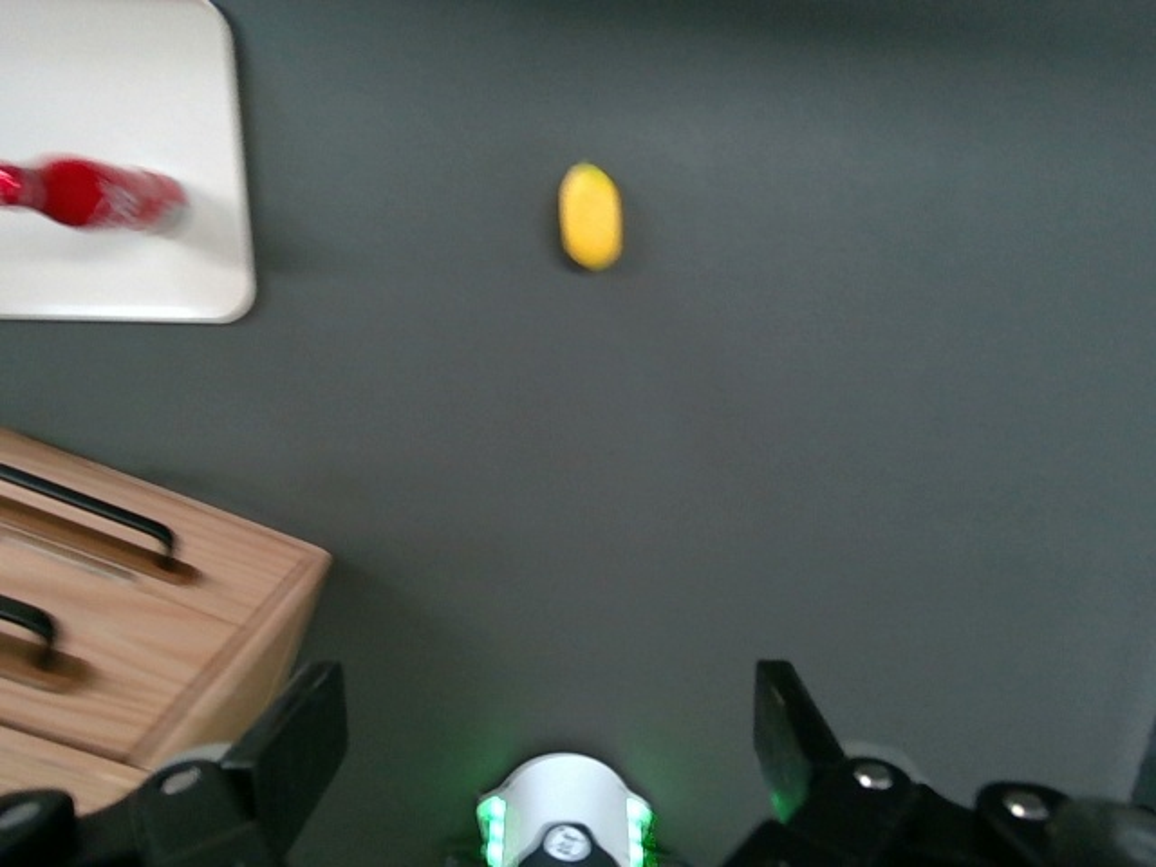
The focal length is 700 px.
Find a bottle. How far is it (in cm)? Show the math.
Location: (85, 194)
Edges: (85, 229), (97, 163)
Apparent size = sqrt((97 - 85)^2 + (229 - 163)^2) = 67 px
Physical size ≈ 4.8 cm
Depth = focal length * physical size / apparent size = 700 * 4.8 / 67 = 50.1 cm
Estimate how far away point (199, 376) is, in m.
0.64
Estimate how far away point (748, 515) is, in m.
0.70
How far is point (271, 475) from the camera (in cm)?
66.4
